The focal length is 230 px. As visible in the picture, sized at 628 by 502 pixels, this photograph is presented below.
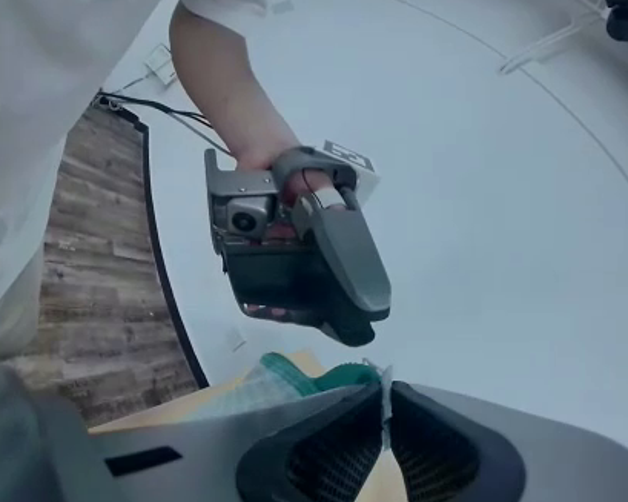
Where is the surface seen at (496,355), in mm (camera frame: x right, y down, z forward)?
(567, 340, 544)

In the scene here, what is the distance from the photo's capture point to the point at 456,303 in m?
0.64

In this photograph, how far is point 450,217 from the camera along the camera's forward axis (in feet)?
2.28

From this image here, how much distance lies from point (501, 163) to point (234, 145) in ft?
2.88

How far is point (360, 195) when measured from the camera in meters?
0.22

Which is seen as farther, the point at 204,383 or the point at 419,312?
the point at 204,383

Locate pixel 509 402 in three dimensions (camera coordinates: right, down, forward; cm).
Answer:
(60.8, 51.1, 48.9)

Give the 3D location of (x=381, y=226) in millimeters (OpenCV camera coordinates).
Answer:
(235, -90, 800)

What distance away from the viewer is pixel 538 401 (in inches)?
17.26

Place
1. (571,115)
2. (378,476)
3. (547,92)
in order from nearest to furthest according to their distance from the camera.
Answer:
(378,476) < (571,115) < (547,92)

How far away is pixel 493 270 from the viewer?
599 mm

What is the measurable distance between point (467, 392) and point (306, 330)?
61.4 cm

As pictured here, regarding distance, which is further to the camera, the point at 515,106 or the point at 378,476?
the point at 515,106

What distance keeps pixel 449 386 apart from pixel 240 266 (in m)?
0.76

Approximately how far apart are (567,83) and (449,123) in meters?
0.69

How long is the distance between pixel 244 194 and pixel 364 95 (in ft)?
3.40

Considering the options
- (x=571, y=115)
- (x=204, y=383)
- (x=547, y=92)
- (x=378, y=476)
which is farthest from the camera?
(x=204, y=383)

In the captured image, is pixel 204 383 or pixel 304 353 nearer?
pixel 304 353

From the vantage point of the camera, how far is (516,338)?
1.717 ft

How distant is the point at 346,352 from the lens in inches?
30.48

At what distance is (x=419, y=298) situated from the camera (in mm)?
696

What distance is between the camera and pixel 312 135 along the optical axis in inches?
39.66

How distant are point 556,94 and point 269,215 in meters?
1.30
